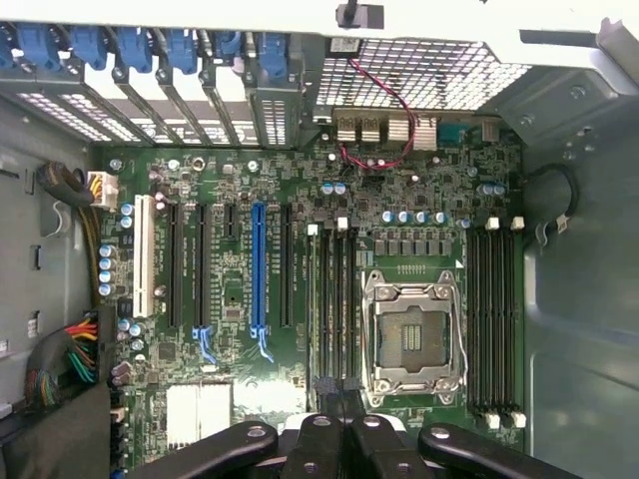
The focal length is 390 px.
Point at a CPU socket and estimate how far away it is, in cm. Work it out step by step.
Location: (413, 354)
Edge pixels: (414, 283), (414, 393)
Size in the image = 393 - 283 = 110 px
Physical size ≈ 8.3 cm
Depth = focal length * physical size / size in the image = 390 * 8.3 / 110 = 29.4 cm
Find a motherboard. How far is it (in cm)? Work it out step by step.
Location: (267, 273)
Edge pixels: (117, 307), (521, 287)
Size in the image = sqrt((521 - 117)^2 + (307 - 287)^2) = 404 px
Physical size ≈ 30.8 cm
Depth = focal length * physical size / size in the image = 390 * 30.8 / 404 = 29.7 cm
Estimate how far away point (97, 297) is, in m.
0.284
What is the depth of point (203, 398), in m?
0.281
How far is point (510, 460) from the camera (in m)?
0.083
